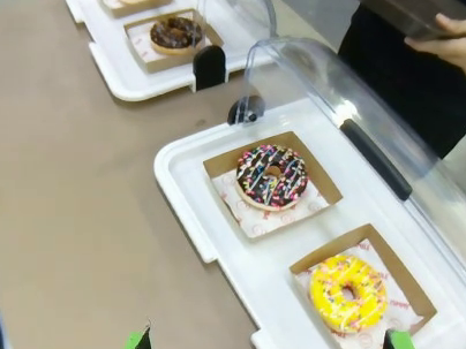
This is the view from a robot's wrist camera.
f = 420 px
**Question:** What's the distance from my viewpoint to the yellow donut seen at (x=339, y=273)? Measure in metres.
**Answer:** 0.467 metres

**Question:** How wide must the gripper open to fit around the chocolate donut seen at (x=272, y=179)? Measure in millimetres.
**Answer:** 90 millimetres

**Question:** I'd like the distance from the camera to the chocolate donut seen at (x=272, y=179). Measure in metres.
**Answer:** 0.527 metres

